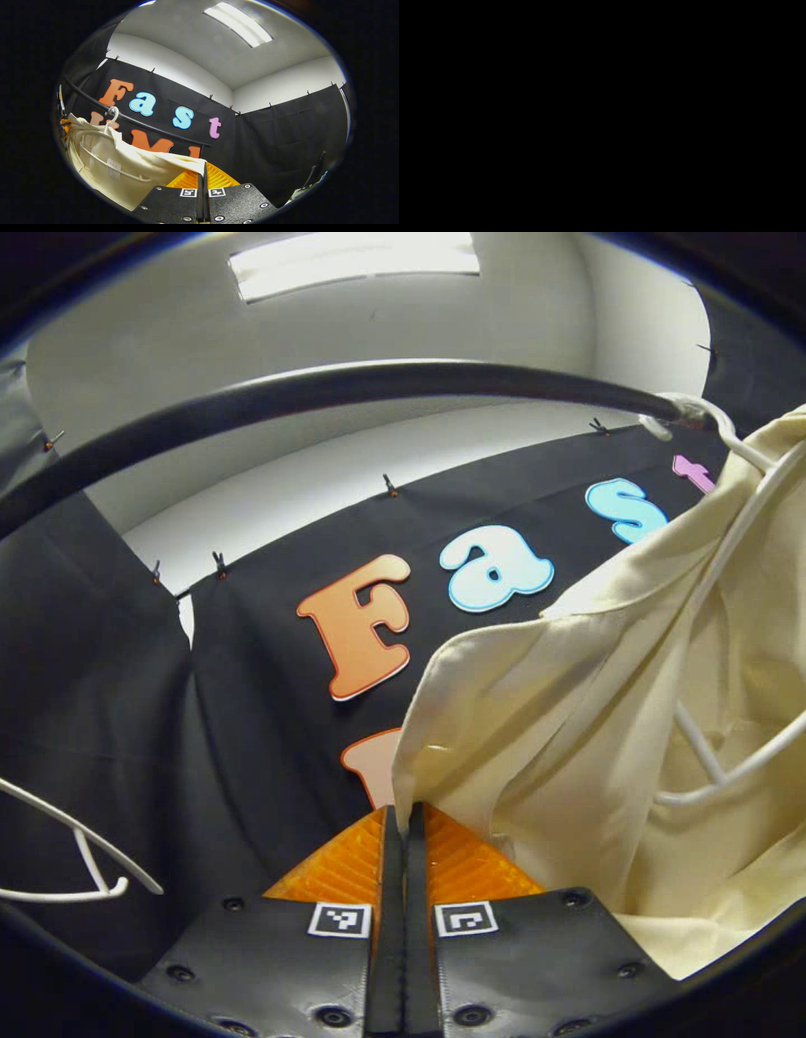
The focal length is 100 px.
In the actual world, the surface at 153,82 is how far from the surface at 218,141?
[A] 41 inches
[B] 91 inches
[A]
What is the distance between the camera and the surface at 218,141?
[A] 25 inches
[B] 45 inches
[B]
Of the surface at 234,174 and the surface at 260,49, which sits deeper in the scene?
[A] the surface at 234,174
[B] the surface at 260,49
[B]
